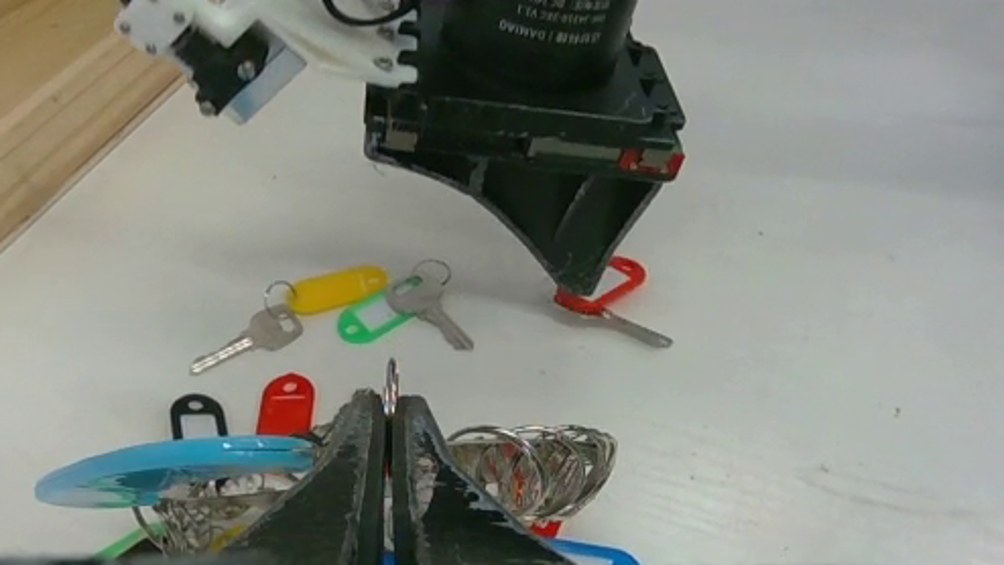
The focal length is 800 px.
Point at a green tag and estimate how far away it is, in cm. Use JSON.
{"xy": [370, 320], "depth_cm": 35.7}
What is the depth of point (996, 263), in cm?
33.0
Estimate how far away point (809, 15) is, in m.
0.491
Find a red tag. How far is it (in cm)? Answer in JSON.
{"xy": [586, 305], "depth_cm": 33.9}
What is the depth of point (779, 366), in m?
0.309
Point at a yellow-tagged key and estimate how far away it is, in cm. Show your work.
Position in the image: (338, 289)
Endpoints: (289, 302), (387, 276)
Size in pixels = sqrt((387 - 289)**2 + (302 - 276)**2) = 101 px
True size ~ 4.7 cm
Distance = focal length * true size / size in pixels = 800 * 4.7 / 101 = 37.2 cm
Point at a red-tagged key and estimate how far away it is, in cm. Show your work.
Position in the image: (289, 397)
Endpoints: (261, 404), (314, 404)
Size in pixels = 314 - 261 = 53 px
True size ~ 2.2 cm
Distance = focal length * true size / size in pixels = 800 * 2.2 / 53 = 33.2 cm
